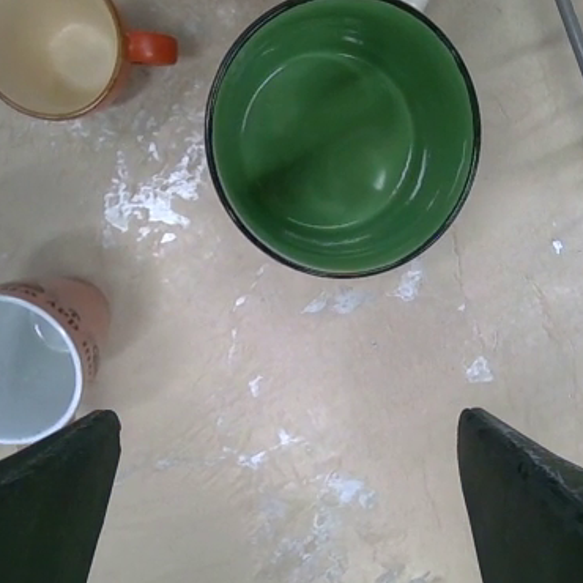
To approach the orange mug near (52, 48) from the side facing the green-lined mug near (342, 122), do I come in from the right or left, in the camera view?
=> right
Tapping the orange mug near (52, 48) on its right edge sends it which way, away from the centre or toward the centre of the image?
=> away from the centre
